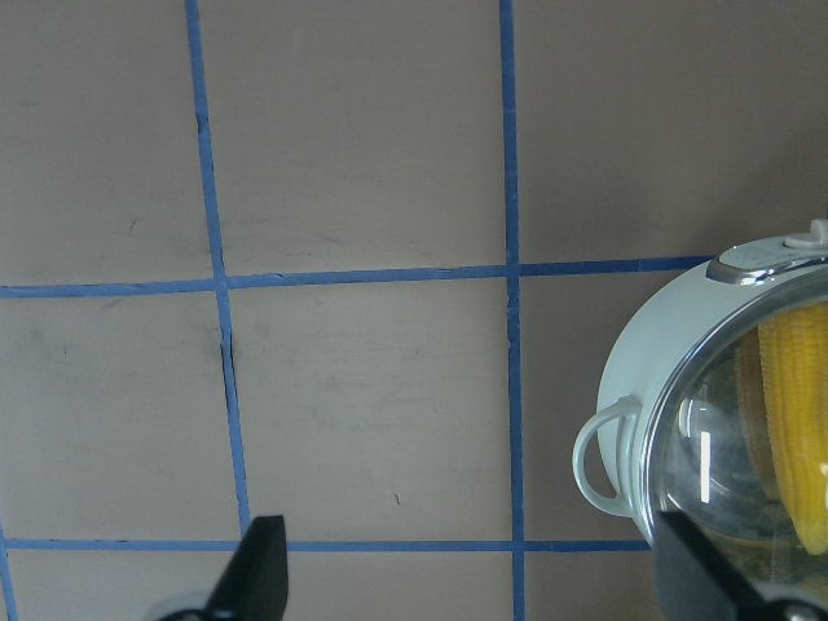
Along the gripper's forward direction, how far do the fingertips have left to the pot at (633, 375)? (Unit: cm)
23.3 centimetres
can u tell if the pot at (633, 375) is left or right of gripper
Right
